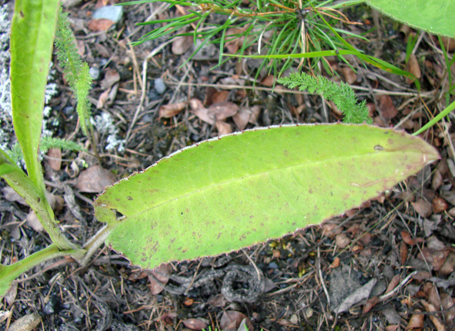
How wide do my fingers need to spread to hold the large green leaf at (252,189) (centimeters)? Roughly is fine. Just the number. 4
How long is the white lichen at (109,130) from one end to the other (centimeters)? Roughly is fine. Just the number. 2
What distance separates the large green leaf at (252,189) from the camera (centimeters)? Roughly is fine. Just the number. 13
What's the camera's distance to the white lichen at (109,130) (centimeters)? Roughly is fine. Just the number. 18
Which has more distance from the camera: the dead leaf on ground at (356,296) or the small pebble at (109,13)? small pebble
